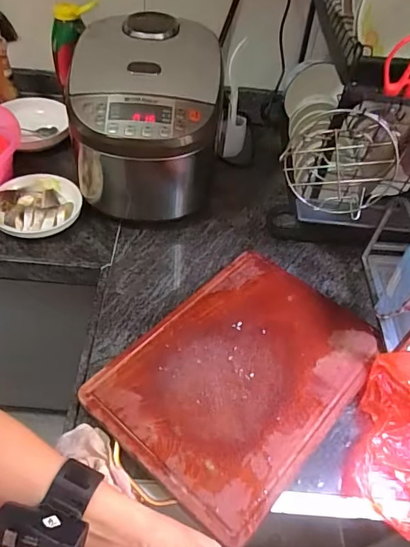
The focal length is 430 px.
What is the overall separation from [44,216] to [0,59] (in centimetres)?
46.0

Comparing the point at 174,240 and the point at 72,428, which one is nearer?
the point at 72,428

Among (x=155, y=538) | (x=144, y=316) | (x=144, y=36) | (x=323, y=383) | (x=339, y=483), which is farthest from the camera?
(x=144, y=36)

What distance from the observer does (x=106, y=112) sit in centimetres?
68.8

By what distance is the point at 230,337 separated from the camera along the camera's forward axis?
64.6 centimetres

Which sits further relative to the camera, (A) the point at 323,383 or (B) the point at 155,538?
(A) the point at 323,383

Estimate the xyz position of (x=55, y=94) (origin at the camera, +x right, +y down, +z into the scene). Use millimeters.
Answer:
(-392, -454, 1119)

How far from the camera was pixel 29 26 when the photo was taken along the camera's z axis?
3.214 feet

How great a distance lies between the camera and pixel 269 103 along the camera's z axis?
1084 mm

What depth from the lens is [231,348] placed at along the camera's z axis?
63.0 centimetres

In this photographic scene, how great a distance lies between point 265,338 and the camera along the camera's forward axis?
0.654m

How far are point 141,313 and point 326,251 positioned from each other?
1.205 ft

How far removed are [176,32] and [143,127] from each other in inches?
8.83

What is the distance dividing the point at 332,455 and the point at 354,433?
0.045m

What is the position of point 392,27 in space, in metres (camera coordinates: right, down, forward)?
(0.270, -0.354, 0.670)

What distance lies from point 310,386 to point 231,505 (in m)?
0.197

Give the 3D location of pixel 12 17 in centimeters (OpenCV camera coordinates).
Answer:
(-43.6, -56.5, 97.5)

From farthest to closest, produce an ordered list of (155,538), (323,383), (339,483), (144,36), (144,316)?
(144,36) → (144,316) → (323,383) → (339,483) → (155,538)

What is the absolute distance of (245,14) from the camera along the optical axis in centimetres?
102.0

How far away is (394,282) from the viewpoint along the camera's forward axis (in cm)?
61.8

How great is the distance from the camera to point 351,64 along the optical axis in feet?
2.006

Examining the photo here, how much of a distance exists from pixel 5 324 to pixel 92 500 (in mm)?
733

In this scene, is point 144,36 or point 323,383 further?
point 144,36
